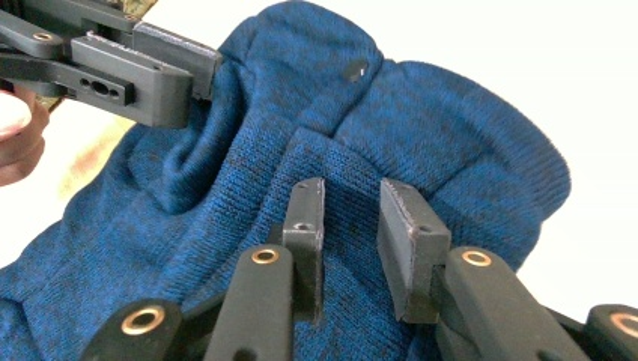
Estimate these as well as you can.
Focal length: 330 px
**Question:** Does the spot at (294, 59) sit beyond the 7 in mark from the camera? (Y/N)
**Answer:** N

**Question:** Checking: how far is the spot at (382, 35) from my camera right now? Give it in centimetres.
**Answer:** ~16.5 cm

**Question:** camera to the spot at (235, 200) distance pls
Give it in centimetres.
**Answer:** ~10.3 cm

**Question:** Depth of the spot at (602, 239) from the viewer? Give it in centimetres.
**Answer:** ~10.1 cm

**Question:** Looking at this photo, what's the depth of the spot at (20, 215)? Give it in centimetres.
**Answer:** ~22.8 cm

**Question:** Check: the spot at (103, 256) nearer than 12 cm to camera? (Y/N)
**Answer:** N

